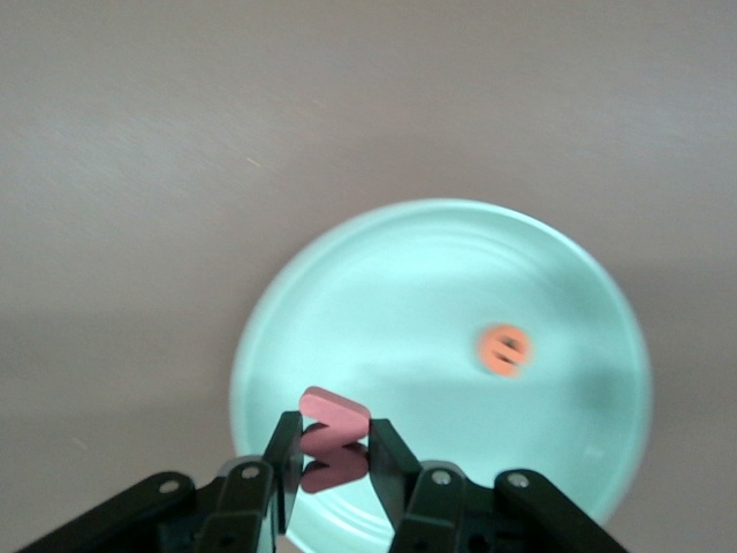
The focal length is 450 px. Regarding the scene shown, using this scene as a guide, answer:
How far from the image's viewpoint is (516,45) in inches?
8.64

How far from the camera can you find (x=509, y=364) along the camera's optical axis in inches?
9.06

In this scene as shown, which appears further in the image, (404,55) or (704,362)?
(704,362)

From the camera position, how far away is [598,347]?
0.223 m

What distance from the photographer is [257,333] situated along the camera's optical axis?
20.5 centimetres

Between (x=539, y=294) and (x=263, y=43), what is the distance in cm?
18.4

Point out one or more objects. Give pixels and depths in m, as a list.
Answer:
- pale green plate (599,288): 0.211 m

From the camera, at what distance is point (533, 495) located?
9.9 centimetres

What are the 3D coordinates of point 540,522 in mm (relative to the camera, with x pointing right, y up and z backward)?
(37, -53, -96)

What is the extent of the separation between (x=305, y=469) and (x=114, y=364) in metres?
0.139

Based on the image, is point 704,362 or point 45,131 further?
point 704,362

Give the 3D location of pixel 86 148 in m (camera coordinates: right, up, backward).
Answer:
(-0.141, 0.064, -0.218)

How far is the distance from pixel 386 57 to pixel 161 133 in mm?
117

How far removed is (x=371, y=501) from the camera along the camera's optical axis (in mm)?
239

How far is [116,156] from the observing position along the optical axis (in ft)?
0.718

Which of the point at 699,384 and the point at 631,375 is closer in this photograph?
the point at 631,375

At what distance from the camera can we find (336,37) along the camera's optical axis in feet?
0.709

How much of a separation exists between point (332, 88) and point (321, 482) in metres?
0.177
